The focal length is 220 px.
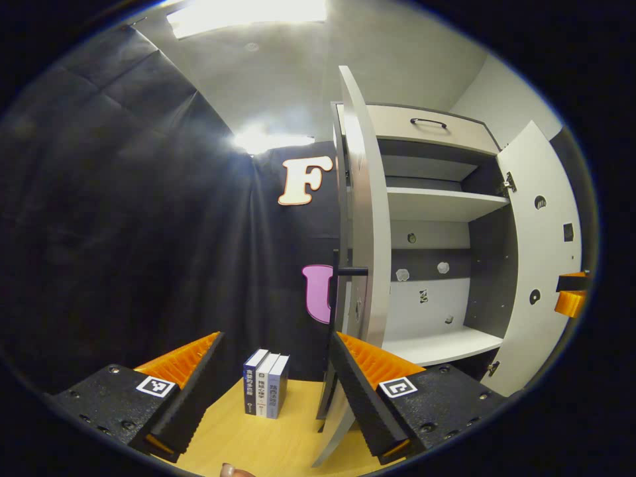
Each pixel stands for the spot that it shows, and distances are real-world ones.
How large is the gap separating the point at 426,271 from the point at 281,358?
0.59 metres

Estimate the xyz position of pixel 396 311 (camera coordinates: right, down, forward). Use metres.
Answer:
(0.292, 0.289, 0.688)

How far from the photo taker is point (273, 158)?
1.11 meters

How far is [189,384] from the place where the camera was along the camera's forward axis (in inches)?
2.35

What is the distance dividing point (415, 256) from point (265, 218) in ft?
2.37

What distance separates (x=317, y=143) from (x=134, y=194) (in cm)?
95.7

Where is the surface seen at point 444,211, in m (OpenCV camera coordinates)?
(0.384, -0.092, 0.550)

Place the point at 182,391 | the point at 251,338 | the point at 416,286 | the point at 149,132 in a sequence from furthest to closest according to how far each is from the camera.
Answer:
the point at 251,338, the point at 416,286, the point at 149,132, the point at 182,391

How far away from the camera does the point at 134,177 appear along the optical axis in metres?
0.35

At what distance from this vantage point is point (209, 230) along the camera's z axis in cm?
70.9

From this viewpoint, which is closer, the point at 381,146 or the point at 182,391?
the point at 182,391

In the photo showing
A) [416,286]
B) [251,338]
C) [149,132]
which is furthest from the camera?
[251,338]

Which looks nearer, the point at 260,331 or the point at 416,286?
the point at 416,286

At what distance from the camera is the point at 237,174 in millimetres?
917

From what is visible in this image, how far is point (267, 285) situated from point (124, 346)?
2.374 feet

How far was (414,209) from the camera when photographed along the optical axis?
21.61 inches

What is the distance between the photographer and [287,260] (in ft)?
3.28

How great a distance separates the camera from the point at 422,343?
1.823 ft

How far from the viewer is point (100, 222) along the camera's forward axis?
26.7cm

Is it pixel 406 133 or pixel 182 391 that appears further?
pixel 406 133

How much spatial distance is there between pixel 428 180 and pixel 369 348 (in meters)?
0.80

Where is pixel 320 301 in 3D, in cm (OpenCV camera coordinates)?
(1.8, 33.4, 96.1)

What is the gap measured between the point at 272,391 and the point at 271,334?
0.50 meters
